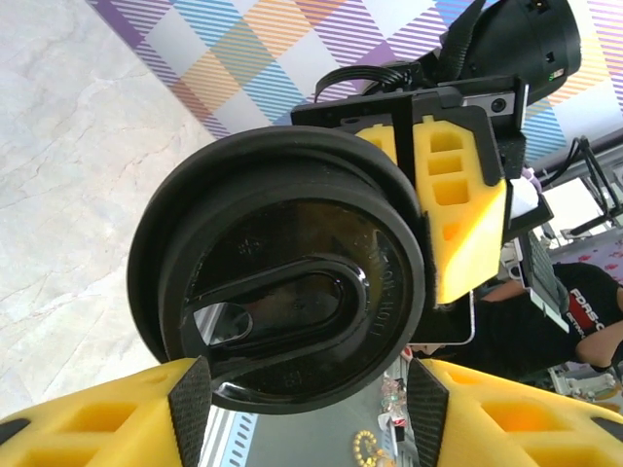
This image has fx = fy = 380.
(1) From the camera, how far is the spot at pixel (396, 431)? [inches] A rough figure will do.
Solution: Approx. 30 inches.
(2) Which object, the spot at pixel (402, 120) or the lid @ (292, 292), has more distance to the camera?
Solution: The spot at pixel (402, 120).
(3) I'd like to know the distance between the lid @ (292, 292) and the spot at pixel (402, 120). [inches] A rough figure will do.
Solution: Approx. 4 inches.
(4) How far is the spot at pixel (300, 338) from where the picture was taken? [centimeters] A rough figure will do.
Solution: Approx. 11 centimeters.
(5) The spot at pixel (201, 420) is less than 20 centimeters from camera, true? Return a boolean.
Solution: True
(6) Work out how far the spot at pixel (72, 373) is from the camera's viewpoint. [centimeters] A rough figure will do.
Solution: Approx. 38 centimeters.
